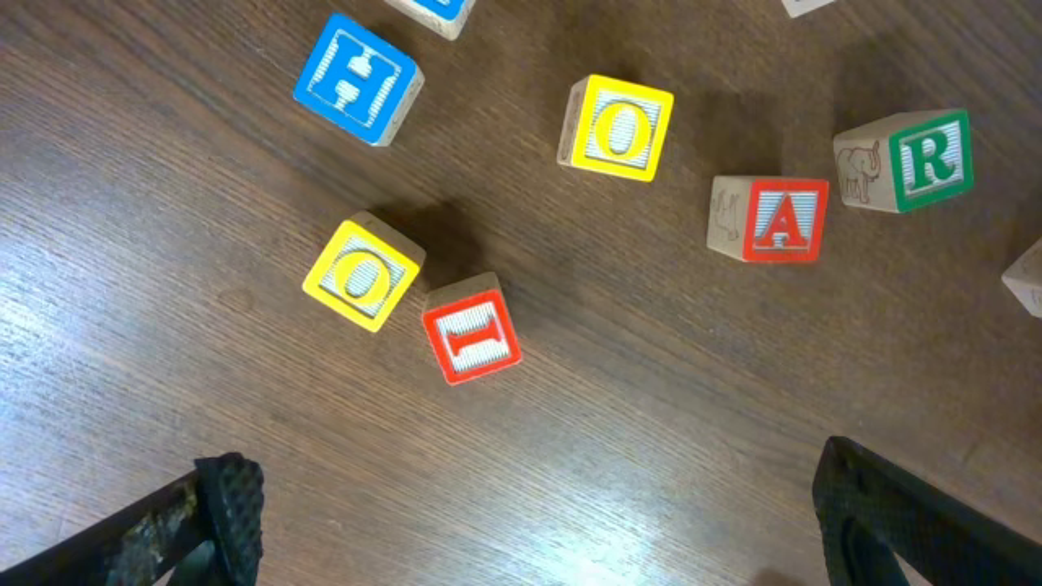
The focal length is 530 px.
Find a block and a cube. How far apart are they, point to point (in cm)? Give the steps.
Block: at (616, 114), depth ≈ 17.6 cm
Cube: at (902, 155), depth ≈ 18.8 cm
Offset in the image plane ≈ 10.6 cm
Depth offset = 18.8 − 17.6 = 1.2 cm
Total distance = √(offset in the image plane² + depth offset²) = √(10.6² + 1.2²) = 10.7 cm
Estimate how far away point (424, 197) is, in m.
0.207
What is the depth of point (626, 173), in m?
0.181
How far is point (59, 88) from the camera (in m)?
0.186
